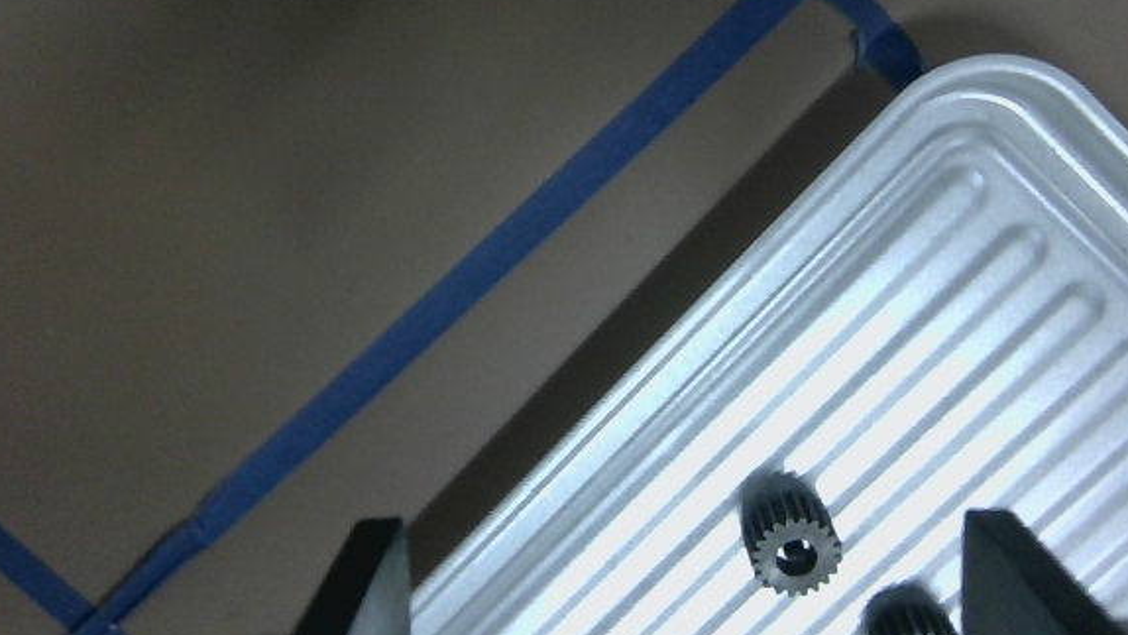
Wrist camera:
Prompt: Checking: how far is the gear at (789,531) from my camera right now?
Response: around 8.5 inches

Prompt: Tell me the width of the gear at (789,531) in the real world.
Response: around 0.8 inches

